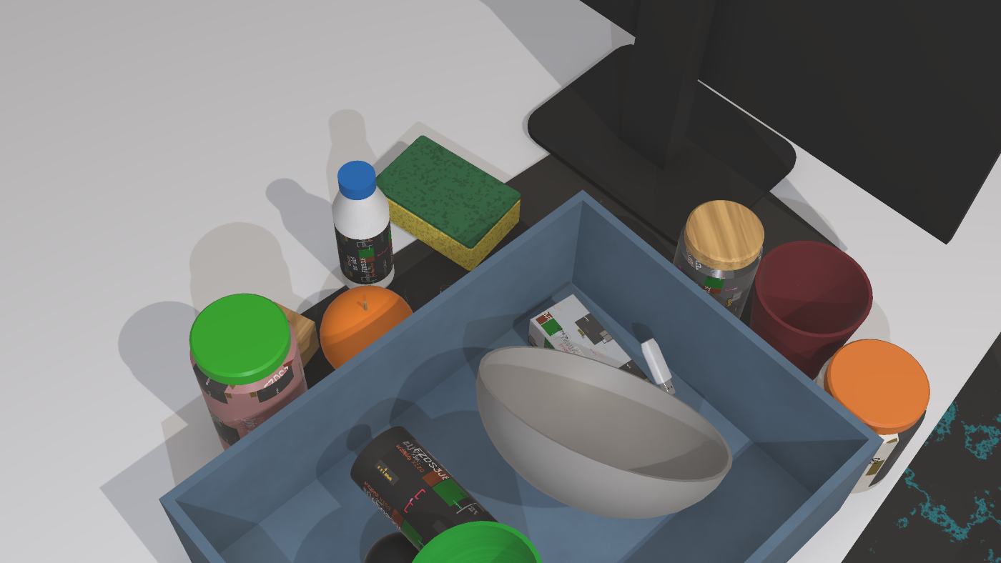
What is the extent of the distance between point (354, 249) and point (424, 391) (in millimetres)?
130

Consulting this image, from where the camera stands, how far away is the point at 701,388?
0.968 m

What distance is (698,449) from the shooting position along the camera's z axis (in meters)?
0.876

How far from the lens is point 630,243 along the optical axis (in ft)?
3.029

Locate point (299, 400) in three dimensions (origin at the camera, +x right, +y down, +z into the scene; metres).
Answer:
(-0.142, 0.084, 0.833)

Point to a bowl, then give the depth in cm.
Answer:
[598,429], 91.4 cm

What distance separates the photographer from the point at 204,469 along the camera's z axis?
0.802 meters

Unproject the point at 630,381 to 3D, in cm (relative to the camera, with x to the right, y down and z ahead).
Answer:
(10.2, 7.9, 92.3)

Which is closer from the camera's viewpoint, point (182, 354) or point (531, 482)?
point (531, 482)

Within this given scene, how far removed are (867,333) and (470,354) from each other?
346mm

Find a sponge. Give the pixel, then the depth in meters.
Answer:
(448,202), 1.038 meters

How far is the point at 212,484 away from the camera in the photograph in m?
0.812

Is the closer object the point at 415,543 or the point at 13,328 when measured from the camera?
the point at 415,543

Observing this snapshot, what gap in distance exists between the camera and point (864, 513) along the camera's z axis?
927 millimetres

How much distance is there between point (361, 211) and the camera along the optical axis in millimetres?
943

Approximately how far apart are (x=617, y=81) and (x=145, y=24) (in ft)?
1.599

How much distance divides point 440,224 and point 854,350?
1.186ft

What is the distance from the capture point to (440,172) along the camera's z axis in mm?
1057
